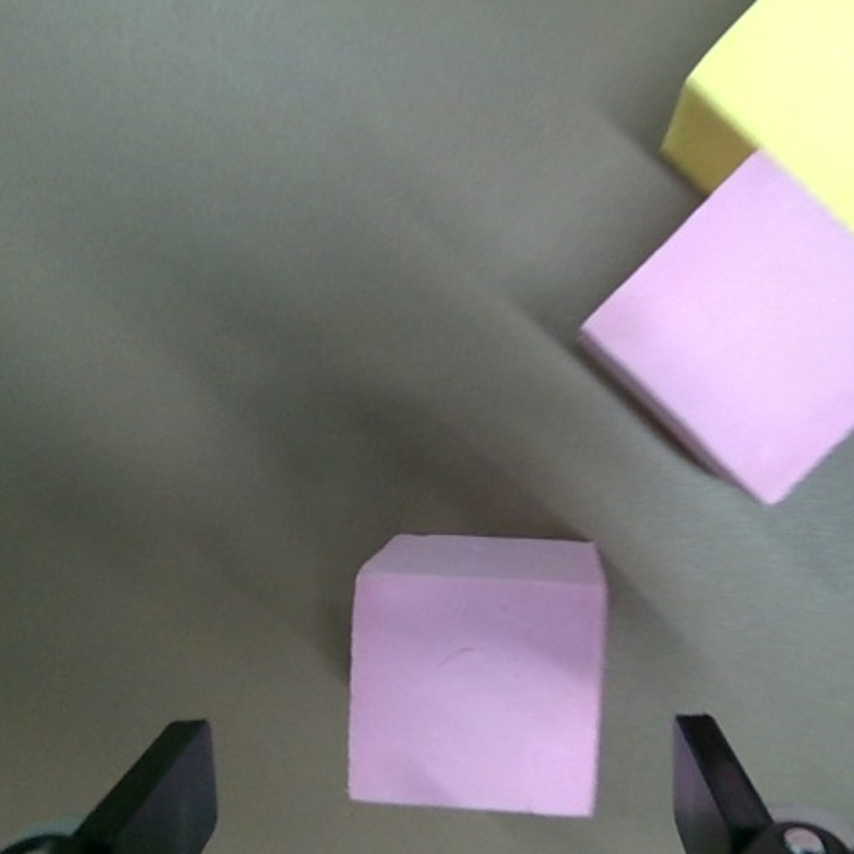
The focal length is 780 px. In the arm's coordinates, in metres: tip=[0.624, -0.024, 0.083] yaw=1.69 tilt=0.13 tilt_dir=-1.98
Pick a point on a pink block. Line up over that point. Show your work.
Pink block: pixel (764, 332)
Spot straight below the gripper: (466, 677)
Gap right in the image ≈ 0.073 m
Gap up in the image ≈ 0.085 m
Image right, in the arm's axes = (cos(yaw), sin(yaw)) = (cos(1.69), sin(1.69)) = (-0.119, 0.993)
Image up, in the arm's axes = (-sin(yaw), cos(yaw)) = (-0.993, -0.119)
Move = gap right × image right + gap up × image up = 0.073 × (-0.119, 0.993) + 0.085 × (-0.993, -0.119) = (-0.093, 0.062) m
New position = tip + move = (0.624, -0.024) + (-0.093, 0.062) = (0.531, 0.038) m
Distance to move = √((-0.093)² + 0.062²) = 0.112 m
Already lined up (within 0.02 m)? 0.112 ≥ 0.02, so no
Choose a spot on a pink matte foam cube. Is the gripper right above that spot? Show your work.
Pink matte foam cube: pixel (477, 628)
Spot straight below the gripper: (466, 677)
Gap right in the image ≈ 0.004 m
Gap up in the image ≈ 0.013 m
Image right, in the arm's axes = (cos(yaw), sin(yaw)) = (cos(1.69), sin(1.69)) = (-0.119, 0.993)
Image up, in the arm's axes = (-sin(yaw), cos(yaw)) = (-0.993, -0.119)
Move = gap right × image right + gap up × image up = 0.004 × (-0.119, 0.993) + 0.013 × (-0.993, -0.119) = (-0.013, 0.002) m
New position = tip + move = (0.624, -0.024) + (-0.013, 0.002) = (0.611, -0.022) m
Distance to move = √((-0.013)² + 0.002²) = 0.013 m
Lined up (within 0.02 m)? 0.013 < 0.02, so yes
